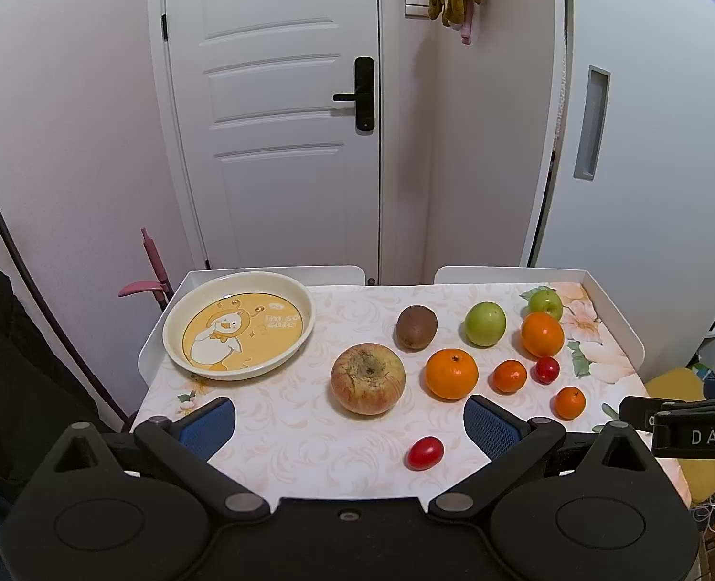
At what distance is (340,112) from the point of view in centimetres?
115.8

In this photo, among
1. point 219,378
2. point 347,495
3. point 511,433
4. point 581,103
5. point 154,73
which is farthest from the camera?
point 154,73

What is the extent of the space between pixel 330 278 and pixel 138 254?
880mm

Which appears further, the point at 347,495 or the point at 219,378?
the point at 219,378

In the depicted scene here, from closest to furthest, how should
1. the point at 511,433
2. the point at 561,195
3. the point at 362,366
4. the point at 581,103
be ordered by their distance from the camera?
the point at 511,433
the point at 362,366
the point at 581,103
the point at 561,195

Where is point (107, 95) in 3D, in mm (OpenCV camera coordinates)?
(-741, -608, 754)

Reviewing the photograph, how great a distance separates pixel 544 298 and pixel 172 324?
1.644 feet

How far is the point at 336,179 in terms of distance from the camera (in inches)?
51.49

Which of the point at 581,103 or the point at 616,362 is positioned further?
the point at 581,103

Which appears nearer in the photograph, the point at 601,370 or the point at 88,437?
the point at 88,437

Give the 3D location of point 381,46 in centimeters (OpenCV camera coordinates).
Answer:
(8.6, -83.8, 101.2)

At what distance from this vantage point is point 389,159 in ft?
4.15

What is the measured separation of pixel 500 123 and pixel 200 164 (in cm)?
109.9

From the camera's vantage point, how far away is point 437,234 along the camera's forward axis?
1.25 m

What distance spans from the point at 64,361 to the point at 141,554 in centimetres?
92.8

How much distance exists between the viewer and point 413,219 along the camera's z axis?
1.41 m

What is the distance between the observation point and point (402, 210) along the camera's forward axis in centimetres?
138.8

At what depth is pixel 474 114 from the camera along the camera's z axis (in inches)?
29.78

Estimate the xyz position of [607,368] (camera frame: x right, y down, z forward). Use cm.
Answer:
(33.9, 9.7, 38.8)

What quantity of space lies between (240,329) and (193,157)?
1075 mm

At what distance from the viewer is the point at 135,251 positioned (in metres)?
1.02

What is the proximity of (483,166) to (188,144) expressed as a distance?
106.9 cm

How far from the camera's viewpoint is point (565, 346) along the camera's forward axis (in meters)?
0.43
